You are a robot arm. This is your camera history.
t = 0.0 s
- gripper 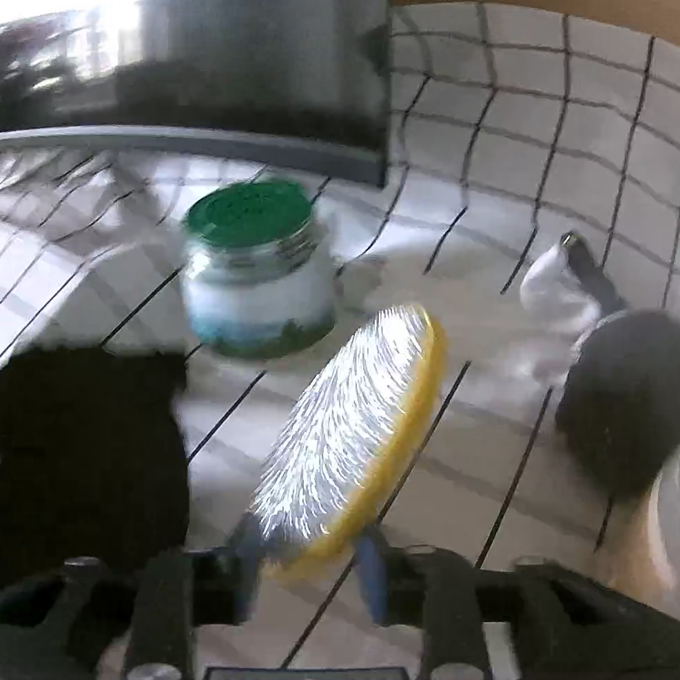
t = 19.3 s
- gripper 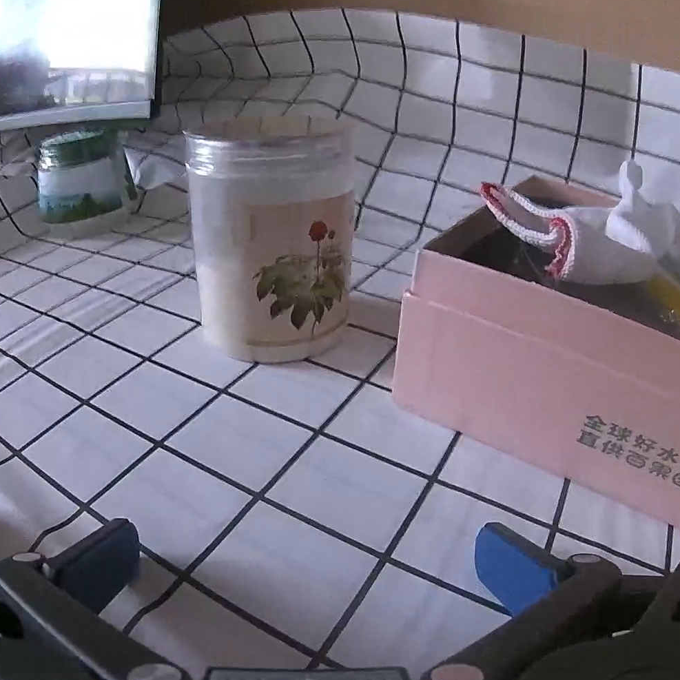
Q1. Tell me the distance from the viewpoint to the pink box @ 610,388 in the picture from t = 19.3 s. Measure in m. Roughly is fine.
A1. ~0.15 metres

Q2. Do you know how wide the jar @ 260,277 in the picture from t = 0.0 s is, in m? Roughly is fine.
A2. ~0.08 metres

